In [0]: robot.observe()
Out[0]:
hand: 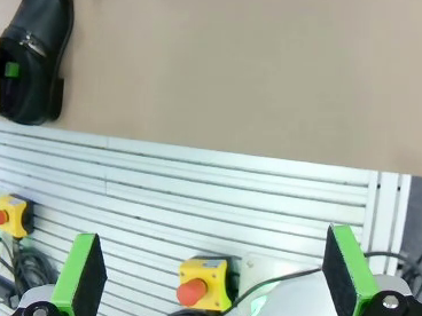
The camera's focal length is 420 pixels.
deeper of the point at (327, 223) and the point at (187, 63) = the point at (327, 223)
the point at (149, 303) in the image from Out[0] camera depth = 0.787 m
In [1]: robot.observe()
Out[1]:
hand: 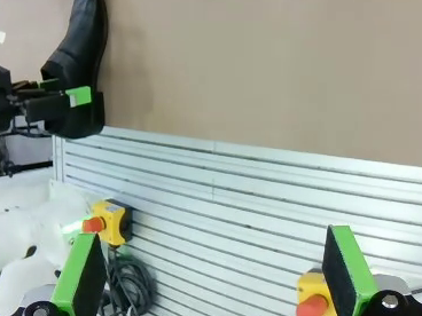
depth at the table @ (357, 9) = 0.415 m
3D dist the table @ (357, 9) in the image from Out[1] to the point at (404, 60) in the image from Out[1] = 0.076 m
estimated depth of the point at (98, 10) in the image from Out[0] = 0.575 m
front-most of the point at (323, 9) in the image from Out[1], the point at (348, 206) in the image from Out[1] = the point at (323, 9) in the image from Out[1]
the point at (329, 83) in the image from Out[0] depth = 0.452 m
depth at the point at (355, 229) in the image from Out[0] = 0.593 m
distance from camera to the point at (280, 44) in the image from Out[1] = 0.479 m
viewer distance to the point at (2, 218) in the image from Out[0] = 0.842 m
